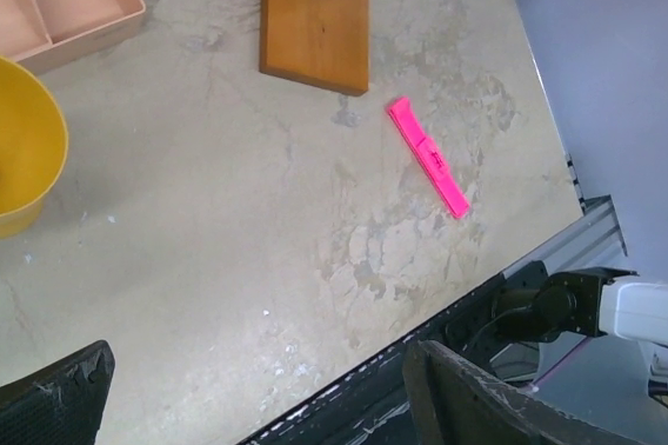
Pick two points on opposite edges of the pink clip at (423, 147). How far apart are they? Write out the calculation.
True span ≈ 15.8 cm
Endpoints: (395, 102), (465, 213)
Apparent span = sqrt((465 - 395)^2 + (213 - 102)^2) = 131 px
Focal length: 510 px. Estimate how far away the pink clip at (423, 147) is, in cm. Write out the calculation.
Distance from the camera = focal length * true span / apparent span = 510 * 15.8 / 131 = 61.5 cm
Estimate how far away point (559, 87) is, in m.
0.751
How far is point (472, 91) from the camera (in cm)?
64.5
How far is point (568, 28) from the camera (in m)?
0.705
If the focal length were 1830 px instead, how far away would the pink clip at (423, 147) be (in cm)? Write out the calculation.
Distance from the camera = focal length * true span / apparent span = 1830 * 15.8 / 131 = 220.7 cm
